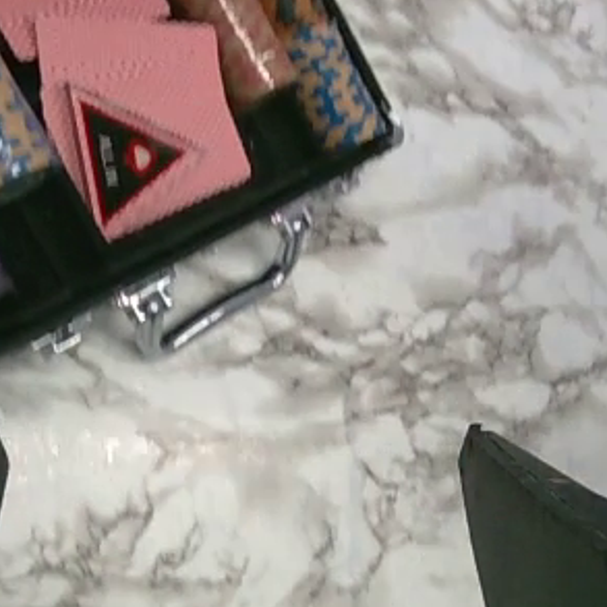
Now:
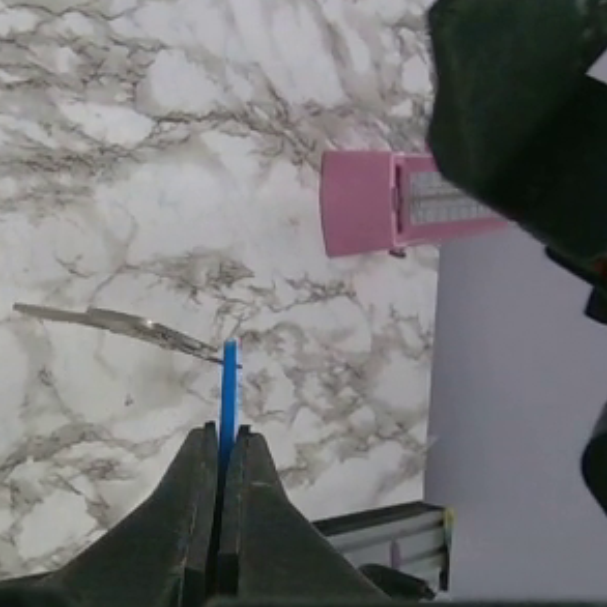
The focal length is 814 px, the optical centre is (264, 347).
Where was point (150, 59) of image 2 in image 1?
[536, 326]
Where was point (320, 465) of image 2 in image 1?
out of view
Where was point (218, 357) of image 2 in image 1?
out of view
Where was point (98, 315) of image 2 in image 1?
hidden
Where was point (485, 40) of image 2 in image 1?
moved
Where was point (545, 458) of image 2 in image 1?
out of view
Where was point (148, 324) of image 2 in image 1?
hidden
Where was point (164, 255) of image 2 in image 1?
hidden
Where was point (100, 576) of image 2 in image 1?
on the gripper
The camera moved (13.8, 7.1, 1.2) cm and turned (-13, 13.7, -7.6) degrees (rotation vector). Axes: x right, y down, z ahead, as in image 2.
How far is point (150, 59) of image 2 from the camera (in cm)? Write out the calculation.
Match in image 1: (536, 326)
Lens distortion: small
With the camera's turn undone = (536, 326) rotated by (13, -13.7, 7.6) degrees = (349, 166)
Parallax in x = 349 − 150 = 199 px
Pixels from centre = 349 − 264 = 85 px
Depth = (focal length × move right − pixels from centre × move ahead) / parallax = (814 × 13.8 − 85 × 1.2) / 199 = (11233.2 − 102) / 199 = 11131.2 / 199 = 55.9 cm
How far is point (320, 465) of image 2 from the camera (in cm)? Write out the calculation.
Match in image 1: out of view, so can't triangulate
Estimated depth ≈ 72.8 cm
